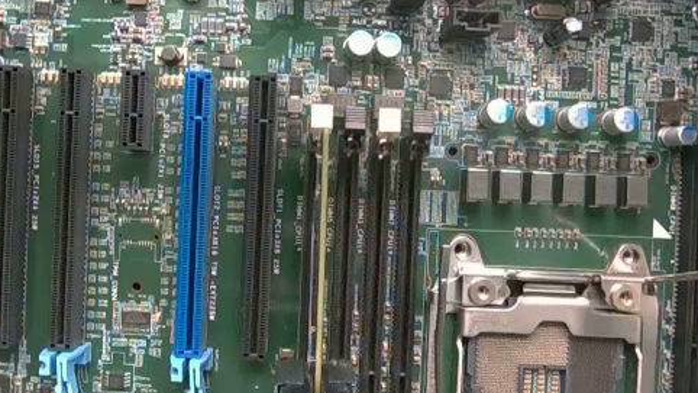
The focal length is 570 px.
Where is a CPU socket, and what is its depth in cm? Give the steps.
Pixel: (543, 373)
Edges: (457, 357), (657, 368)
Apparent span = sqrt((657 - 457)^2 + (368 - 357)^2) = 200 px
Physical span: about 6.7 cm
Depth = focal length * physical span / apparent span = 570 * 6.7 / 200 = 19.1 cm
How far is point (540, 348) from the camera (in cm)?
18.7
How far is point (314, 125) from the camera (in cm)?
17.1
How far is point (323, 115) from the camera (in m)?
0.17
